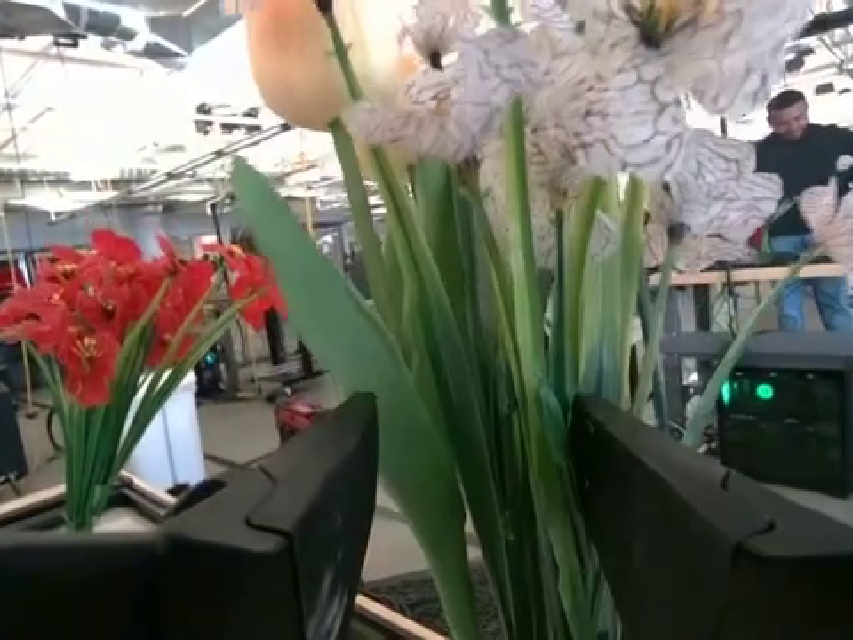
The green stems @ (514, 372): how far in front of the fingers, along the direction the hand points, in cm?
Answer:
0.5 cm
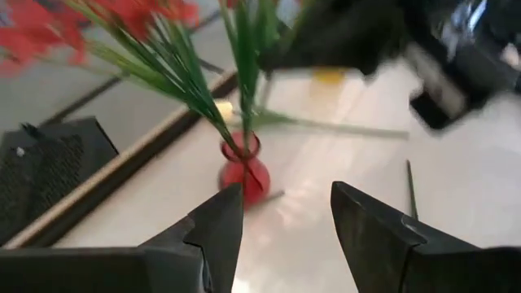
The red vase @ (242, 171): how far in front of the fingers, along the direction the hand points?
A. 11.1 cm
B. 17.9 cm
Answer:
B
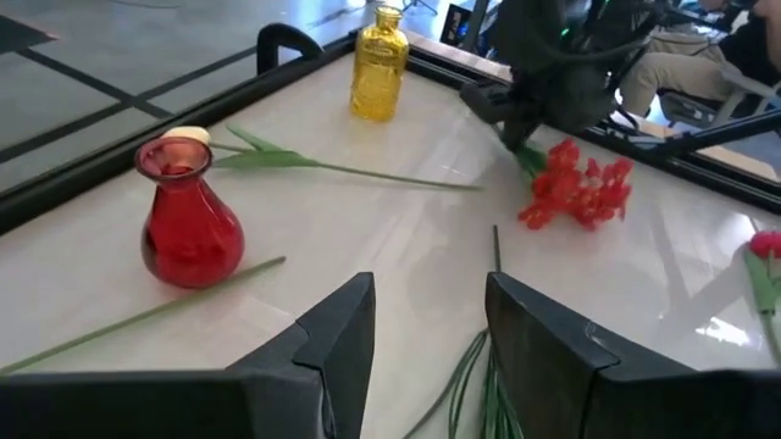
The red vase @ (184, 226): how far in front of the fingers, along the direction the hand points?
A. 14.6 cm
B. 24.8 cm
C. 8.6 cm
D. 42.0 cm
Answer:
A
